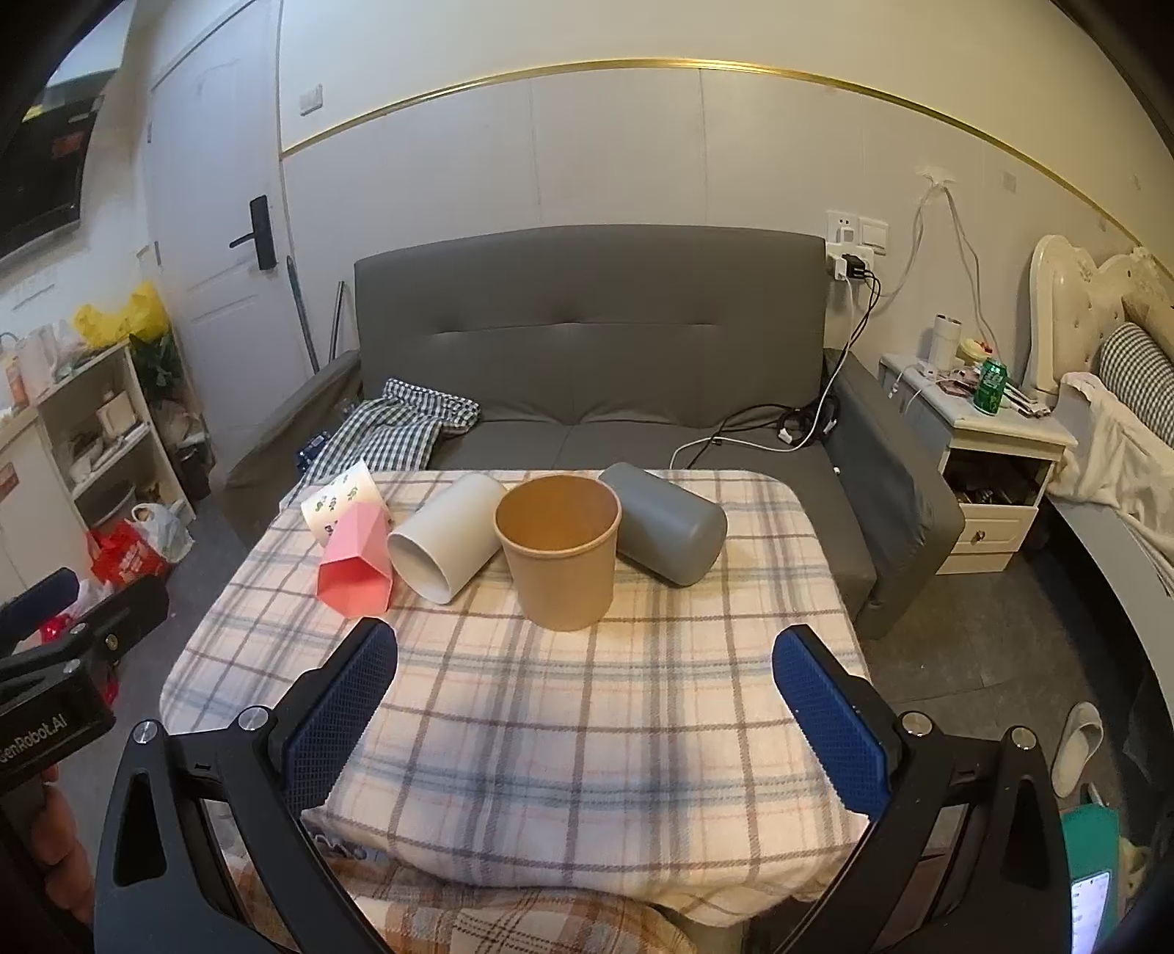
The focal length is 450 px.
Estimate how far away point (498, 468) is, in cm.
89.4
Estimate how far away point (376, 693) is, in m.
0.090
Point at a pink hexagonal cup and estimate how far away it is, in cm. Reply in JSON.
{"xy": [356, 562], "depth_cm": 33.7}
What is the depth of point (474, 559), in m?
0.342
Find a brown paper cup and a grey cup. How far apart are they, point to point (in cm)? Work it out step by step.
Brown paper cup: pixel (560, 552), depth ≈ 26.9 cm
Grey cup: pixel (665, 523), depth ≈ 33.0 cm
Gap in the image plane ≈ 7.5 cm
Depth gap = 33.0 − 26.9 = 6.1 cm
Distance = √(gap in the image plane² + depth gap²) = √(7.5² + 6.1²) = 9.7 cm
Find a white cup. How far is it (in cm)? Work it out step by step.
Position in the image: (446, 538)
Edge pixels: (424, 504), (485, 564)
Size in the image = √((485 − 424)² + (564 − 504)²) = 86 px
True size ≈ 6.8 cm
Distance from the camera = focal length × true size ÷ size in the image = 450 × 6.8 ÷ 86 = 35.6 cm
